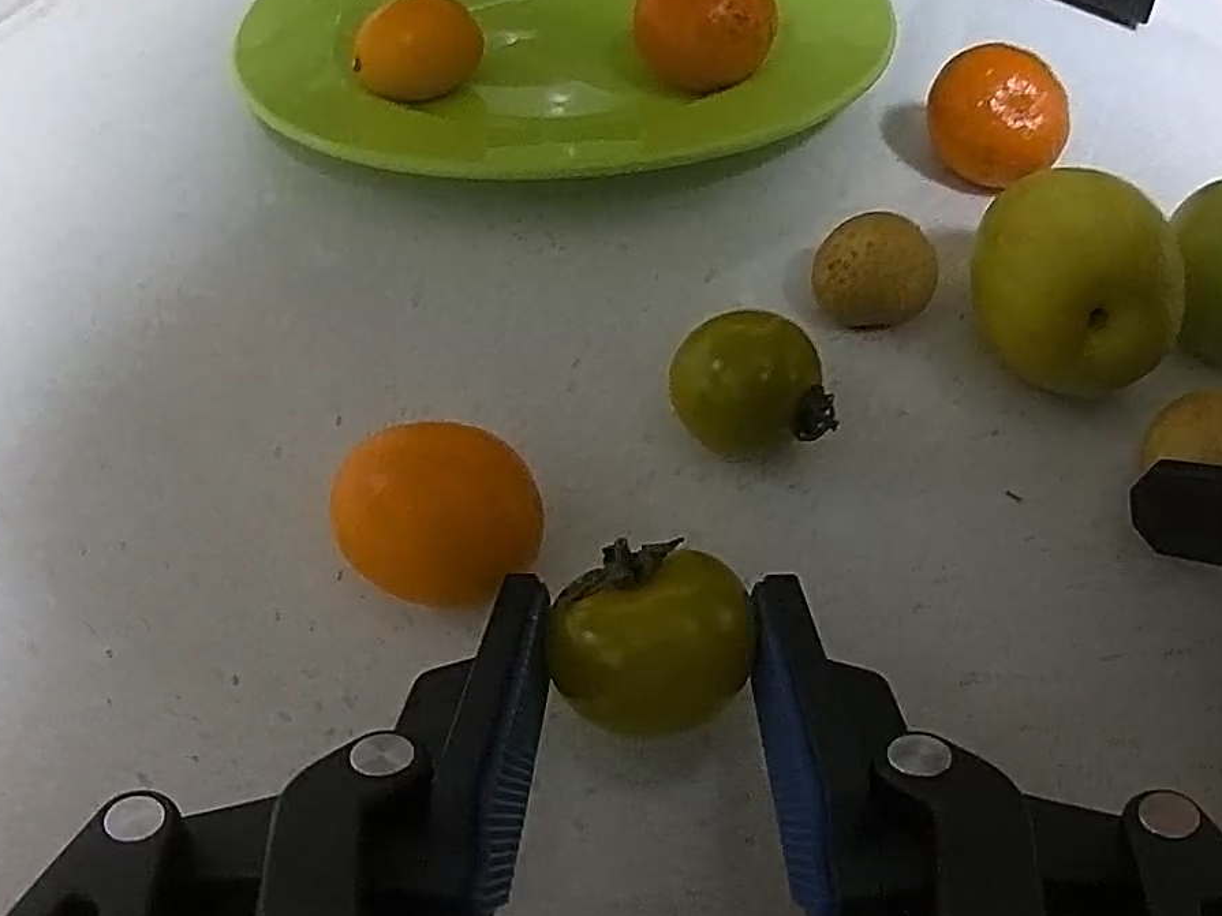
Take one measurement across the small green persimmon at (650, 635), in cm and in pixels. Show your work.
Physical size: about 2.6 cm
Edge pixels: (650, 545), (650, 736)
Apparent size = 736 - 545 = 191 px
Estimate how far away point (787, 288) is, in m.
0.195
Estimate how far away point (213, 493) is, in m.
0.155
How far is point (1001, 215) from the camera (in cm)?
16.2
